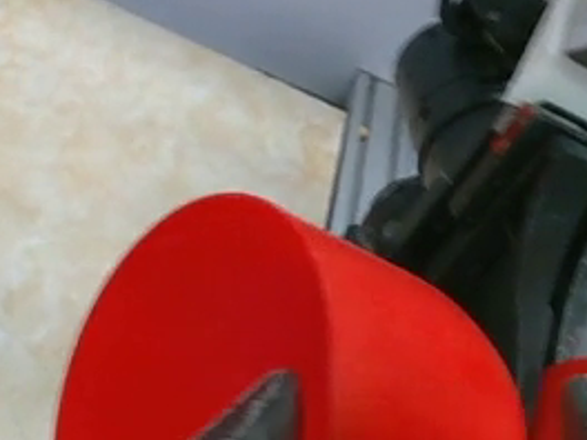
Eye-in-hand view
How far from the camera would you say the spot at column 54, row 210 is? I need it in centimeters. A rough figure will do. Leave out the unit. 59
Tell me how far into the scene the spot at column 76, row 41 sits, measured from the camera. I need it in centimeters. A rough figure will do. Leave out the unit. 71
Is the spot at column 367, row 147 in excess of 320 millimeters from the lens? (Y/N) Y
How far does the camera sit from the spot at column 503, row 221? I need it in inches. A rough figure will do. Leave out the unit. 12
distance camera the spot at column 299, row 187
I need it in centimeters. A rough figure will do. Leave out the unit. 70
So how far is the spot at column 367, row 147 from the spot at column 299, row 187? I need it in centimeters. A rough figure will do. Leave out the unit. 9
